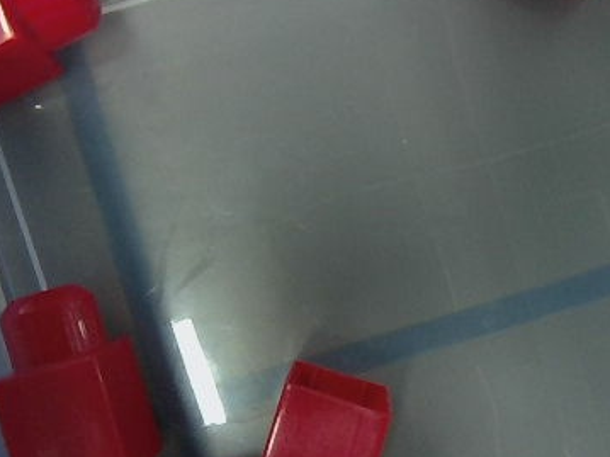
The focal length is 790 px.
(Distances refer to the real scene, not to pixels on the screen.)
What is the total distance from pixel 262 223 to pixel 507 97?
86 millimetres

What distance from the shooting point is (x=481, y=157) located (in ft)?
0.80

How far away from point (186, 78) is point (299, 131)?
0.04 metres

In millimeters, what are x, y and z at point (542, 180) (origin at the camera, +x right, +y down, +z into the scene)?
(75, -15, 244)

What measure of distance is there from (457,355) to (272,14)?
0.398ft

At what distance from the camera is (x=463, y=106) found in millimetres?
245

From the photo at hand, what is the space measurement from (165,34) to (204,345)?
97 mm

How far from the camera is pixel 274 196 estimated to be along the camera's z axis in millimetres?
248

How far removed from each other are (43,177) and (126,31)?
5.2 cm

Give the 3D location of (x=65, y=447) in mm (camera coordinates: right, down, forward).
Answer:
(-63, 58, 213)

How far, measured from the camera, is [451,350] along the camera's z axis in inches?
9.66

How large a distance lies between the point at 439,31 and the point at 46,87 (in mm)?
122

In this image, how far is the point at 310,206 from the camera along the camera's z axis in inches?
9.74

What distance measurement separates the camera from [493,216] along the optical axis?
24.5 centimetres

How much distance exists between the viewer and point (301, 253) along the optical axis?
247 millimetres

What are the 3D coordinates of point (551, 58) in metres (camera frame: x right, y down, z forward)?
(0.078, -0.054, 0.243)

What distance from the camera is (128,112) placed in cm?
24.9

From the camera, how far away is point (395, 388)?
247 mm
